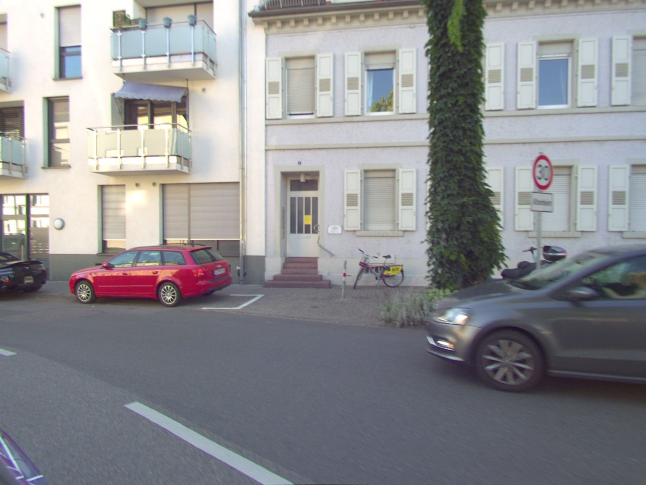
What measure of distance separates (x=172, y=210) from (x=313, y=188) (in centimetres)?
492

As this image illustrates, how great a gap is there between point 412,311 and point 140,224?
10416 mm

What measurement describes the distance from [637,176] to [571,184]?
5.94ft

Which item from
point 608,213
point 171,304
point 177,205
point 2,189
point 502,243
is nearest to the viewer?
point 502,243

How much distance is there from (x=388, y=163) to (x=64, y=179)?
11.3 metres

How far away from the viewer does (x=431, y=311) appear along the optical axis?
287 inches

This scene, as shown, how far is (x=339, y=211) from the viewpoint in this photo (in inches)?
501

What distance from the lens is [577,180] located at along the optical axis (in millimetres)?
11723

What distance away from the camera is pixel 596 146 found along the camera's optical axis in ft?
38.1

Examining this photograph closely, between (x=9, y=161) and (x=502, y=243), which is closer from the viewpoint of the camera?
(x=502, y=243)

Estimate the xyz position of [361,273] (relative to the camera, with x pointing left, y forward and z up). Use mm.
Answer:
(-1156, 12116, -904)

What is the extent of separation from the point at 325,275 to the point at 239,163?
4529 millimetres

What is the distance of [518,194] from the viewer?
11832 millimetres

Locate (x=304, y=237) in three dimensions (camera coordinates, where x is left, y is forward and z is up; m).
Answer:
(0.63, 13.57, 0.16)

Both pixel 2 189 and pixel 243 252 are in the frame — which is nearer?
pixel 243 252

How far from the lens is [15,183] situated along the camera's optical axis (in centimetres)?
1450

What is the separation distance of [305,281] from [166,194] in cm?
571

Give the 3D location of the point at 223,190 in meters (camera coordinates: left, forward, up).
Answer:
(3.34, 13.47, 1.71)

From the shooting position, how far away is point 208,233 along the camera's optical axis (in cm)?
1357

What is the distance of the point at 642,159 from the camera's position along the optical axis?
11465 mm

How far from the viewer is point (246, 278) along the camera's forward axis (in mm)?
13140

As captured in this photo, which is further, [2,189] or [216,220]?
[2,189]

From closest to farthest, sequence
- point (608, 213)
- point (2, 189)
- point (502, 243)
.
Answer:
point (502, 243)
point (608, 213)
point (2, 189)
